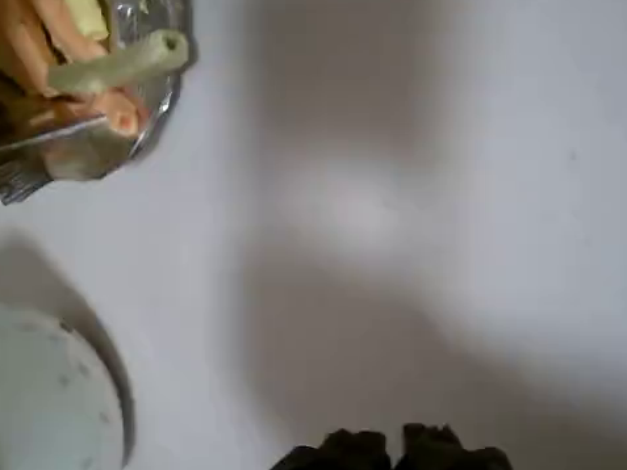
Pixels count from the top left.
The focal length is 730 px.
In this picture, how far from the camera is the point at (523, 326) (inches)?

5.4 inches.

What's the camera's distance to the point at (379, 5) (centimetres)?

13.7 centimetres.

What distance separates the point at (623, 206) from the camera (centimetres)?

11.6 centimetres.

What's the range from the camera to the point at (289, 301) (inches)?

6.9 inches.

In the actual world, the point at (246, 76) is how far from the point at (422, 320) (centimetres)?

6.9 centimetres.

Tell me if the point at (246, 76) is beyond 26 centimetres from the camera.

Nope.

